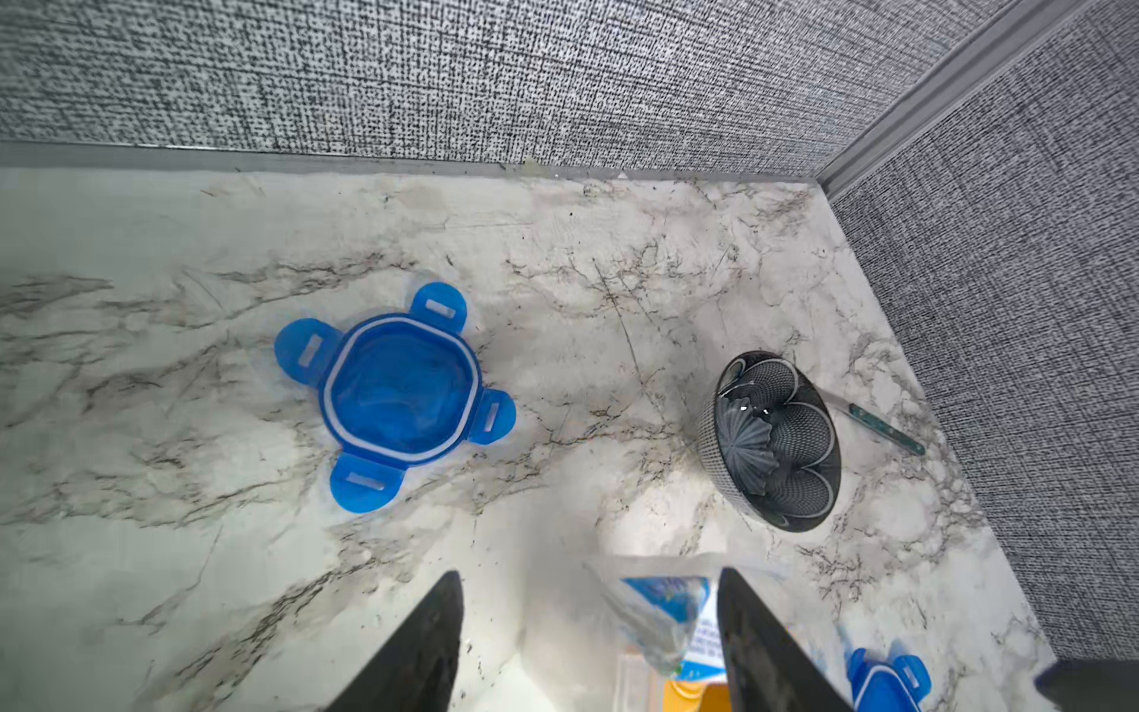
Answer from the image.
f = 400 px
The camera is 24 centimeters above the table.
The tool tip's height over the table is 14 centimeters.
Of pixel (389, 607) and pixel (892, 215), pixel (389, 607) is lower.
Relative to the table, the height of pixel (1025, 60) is 18 centimeters.
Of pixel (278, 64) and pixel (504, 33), pixel (278, 64) is lower.
